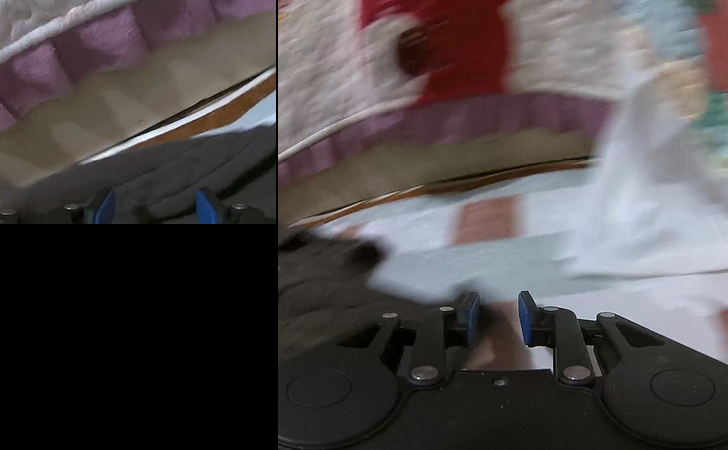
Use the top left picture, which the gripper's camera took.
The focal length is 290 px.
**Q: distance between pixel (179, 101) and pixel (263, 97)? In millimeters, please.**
That's roughly 78 mm.

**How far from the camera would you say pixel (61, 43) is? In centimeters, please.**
Roughly 21.2 cm from the viewpoint.

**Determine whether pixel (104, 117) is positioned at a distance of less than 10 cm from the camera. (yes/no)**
No.

